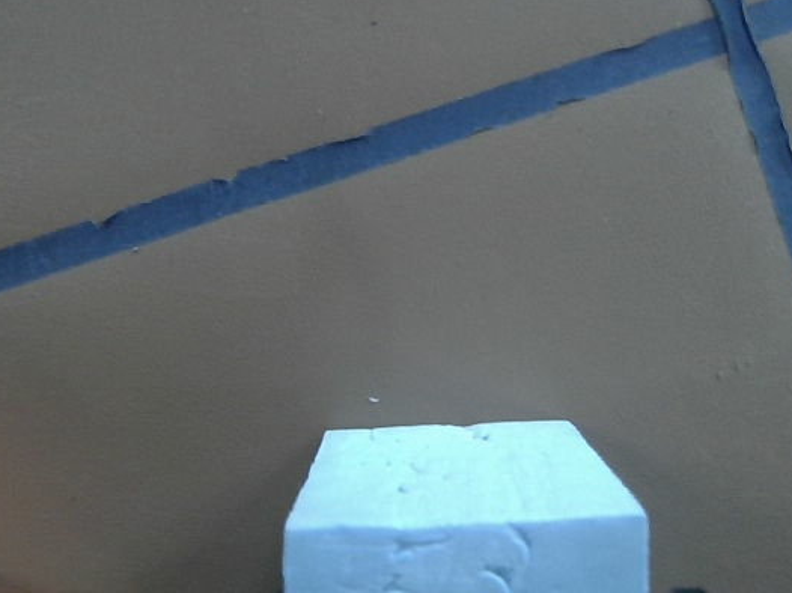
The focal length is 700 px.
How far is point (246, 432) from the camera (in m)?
0.173
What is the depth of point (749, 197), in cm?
18.0
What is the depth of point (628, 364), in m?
0.178
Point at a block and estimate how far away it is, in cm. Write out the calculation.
Location: (493, 506)
Edges: (294, 507), (640, 507)
Size in the image = 640 - 294 = 346 px
Real size ≈ 6.0 cm
Depth = focal length * real size / size in the image = 700 * 6.0 / 346 = 12.1 cm
